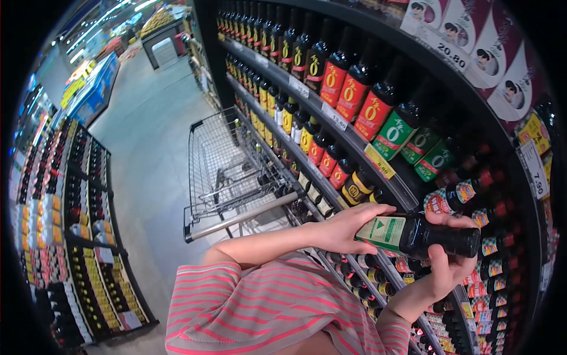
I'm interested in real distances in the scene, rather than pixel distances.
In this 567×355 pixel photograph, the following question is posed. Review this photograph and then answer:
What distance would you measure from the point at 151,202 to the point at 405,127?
2054 mm

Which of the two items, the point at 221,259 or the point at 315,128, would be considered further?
the point at 315,128

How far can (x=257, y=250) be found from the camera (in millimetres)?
316

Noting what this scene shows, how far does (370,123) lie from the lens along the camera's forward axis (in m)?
0.355

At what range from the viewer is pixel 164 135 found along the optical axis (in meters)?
1.773

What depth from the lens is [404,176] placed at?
40.7 cm

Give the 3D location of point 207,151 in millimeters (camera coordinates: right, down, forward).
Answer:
(-549, -252, 1163)

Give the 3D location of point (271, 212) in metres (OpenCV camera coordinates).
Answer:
(-0.126, 0.203, 1.456)

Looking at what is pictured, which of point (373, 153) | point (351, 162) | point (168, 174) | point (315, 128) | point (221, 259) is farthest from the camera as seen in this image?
point (168, 174)

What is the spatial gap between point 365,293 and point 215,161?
4.374ft

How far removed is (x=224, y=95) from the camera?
3.654ft

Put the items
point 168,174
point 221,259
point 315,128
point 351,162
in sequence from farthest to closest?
point 168,174
point 315,128
point 351,162
point 221,259

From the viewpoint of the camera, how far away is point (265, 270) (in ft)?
1.003

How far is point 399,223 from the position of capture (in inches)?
8.52

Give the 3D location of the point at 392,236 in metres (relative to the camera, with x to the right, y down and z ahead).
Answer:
(0.150, 0.069, 0.218)

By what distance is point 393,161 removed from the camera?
16.18 inches

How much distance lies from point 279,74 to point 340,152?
319 millimetres

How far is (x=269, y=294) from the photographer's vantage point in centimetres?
22.7

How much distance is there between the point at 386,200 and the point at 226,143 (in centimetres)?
107.9

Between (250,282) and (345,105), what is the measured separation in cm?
41.7

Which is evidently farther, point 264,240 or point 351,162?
point 351,162

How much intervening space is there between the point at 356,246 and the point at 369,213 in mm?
61
